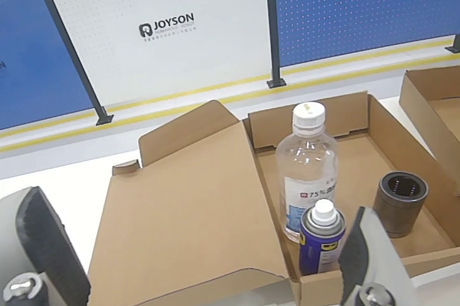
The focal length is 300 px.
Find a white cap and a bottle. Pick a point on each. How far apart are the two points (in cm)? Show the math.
White cap: at (310, 114), depth ≈ 28.5 cm
Bottle: at (307, 153), depth ≈ 30.6 cm
Difference in the image plane ≈ 3.5 cm
Depth difference = 30.6 − 28.5 = 2.1 cm
Distance = √(difference in the image plane² + depth difference²) = √(3.5² + 2.1²) = 4.1 cm
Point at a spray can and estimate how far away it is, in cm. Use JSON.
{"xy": [322, 223], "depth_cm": 29.3}
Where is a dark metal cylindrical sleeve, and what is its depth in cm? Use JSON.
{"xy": [400, 191], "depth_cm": 35.9}
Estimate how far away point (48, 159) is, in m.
2.226
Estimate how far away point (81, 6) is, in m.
2.036
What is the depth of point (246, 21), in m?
2.148
